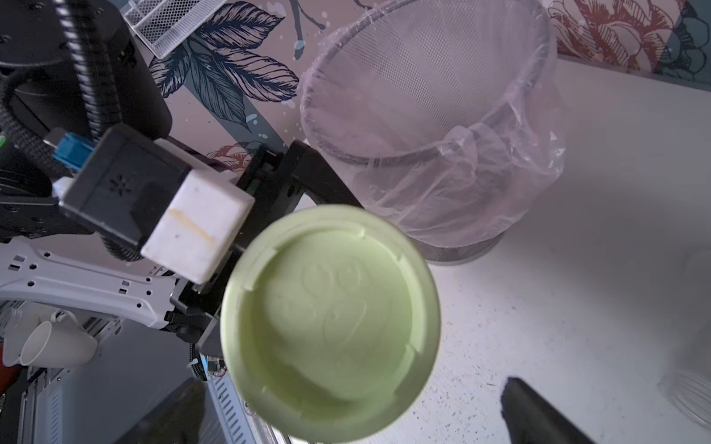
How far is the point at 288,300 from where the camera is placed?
4.44 inches

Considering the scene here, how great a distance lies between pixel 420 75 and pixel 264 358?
15.84 inches

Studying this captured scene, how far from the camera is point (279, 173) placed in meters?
0.171

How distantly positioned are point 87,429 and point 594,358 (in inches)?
34.27

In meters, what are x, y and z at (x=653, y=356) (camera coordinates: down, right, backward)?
(0.137, 0.324, -0.334)

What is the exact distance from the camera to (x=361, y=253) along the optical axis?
115 millimetres

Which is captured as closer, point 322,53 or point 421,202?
point 421,202

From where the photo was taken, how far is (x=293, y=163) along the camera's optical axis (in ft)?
0.560

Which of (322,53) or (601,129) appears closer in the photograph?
(322,53)

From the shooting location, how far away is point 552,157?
23.3cm

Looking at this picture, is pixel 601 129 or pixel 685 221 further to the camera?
pixel 601 129

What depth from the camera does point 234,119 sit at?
2.273 feet

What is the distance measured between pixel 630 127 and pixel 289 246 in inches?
22.66

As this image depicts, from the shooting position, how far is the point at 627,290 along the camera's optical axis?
36.8 cm

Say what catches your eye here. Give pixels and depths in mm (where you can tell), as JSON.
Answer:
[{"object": "mesh bin", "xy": [430, 77]}, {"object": "pinkish plastic bag", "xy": [500, 179], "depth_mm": 263}]

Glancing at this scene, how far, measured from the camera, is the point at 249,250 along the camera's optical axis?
105 mm

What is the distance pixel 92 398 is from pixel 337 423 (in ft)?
2.617

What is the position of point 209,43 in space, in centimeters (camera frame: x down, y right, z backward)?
(-33.2, -29.1, -59.4)
